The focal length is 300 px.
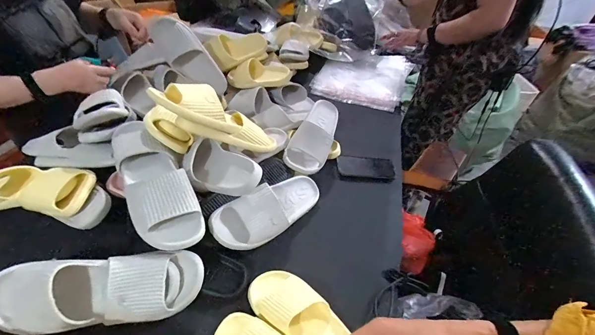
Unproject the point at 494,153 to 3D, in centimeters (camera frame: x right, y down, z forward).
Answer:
(115.8, -8.3, 173.5)

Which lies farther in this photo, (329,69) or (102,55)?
(329,69)

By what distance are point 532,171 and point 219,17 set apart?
4.929ft

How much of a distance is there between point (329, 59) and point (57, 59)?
2.913 feet

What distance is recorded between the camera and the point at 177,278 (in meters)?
0.52

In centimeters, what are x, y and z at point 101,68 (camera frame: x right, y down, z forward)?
(-49.7, -25.3, 75.0)

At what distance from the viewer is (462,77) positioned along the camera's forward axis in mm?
1119

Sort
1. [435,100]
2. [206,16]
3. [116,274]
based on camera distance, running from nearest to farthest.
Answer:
[116,274]
[435,100]
[206,16]

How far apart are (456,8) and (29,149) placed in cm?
138.9

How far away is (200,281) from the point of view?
542 millimetres

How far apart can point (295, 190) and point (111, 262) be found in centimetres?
38.8

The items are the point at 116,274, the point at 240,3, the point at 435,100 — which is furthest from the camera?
the point at 240,3

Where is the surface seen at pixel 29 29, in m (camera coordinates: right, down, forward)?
(-0.650, -0.334, 0.718)

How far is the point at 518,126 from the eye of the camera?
2.21 metres

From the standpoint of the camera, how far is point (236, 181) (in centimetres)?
59.7

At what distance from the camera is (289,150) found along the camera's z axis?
789 mm

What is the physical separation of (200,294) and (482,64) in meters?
1.21

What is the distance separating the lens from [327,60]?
3.922ft

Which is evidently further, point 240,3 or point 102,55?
point 240,3

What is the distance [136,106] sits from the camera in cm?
93.4

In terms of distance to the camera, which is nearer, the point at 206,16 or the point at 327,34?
the point at 327,34

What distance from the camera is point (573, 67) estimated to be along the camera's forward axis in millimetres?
1995

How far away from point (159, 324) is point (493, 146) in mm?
1820
